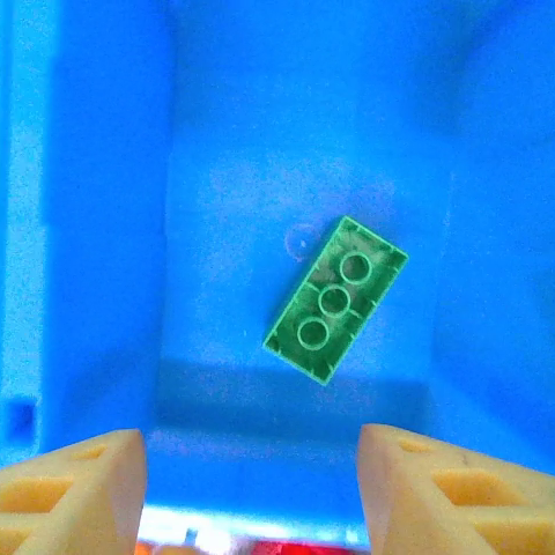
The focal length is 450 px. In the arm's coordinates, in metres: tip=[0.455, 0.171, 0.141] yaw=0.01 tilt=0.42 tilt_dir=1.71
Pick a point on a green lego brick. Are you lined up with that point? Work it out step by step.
Green lego brick: pixel (357, 265)
Going straight down, the gripper lands at: (265, 346)
Offset right in the picture ~ 0.040 m
Offset up in the picture ~ 0.038 m
Picture right, in the arm's axes = (cos(yaw), sin(yaw)) = (cos(0.01), sin(0.01)) = (1.000, 0.010)
Picture up, in the arm's axes = (-sin(yaw), cos(yaw)) = (-0.010, 1.000)
Move = offset right * picture right + offset up * picture up = 0.040 * (1.000, 0.010) + 0.038 * (-0.010, 1.000) = (0.040, 0.038) m
Target = tip + move = (0.455, 0.171) + (0.040, 0.038) = (0.495, 0.209) m
Distance to move = sqrt(0.040**2 + 0.038**2) = 0.055 m
Lined up (within 0.02 m)? 0.055 >= 0.02, so no
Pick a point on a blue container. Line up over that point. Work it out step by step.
Blue container: pixel (113, 179)
Going straight down, the gripper lands at: (265, 346)
Offset right in the picture ~ -0.044 m
Offset up in the picture ~ 0.065 m
Picture right, in the arm's axes = (cos(yaw), sin(yaw)) = (cos(0.01), sin(0.01)) = (1.000, 0.010)
Picture up, in the arm's axes = (-sin(yaw), cos(yaw)) = (-0.010, 1.000)
Move = offset right * picture right + offset up * picture up = -0.044 * (1.000, 0.010) + 0.065 * (-0.010, 1.000) = (-0.045, 0.065) m
Target = tip + move = (0.455, 0.171) + (-0.045, 0.065) = (0.410, 0.236) m
Distance to move = sqrt((-0.045)**2 + 0.065**2) = 0.079 m
Lined up before moving (within 0.02 m)? 0.079 >= 0.02, so no
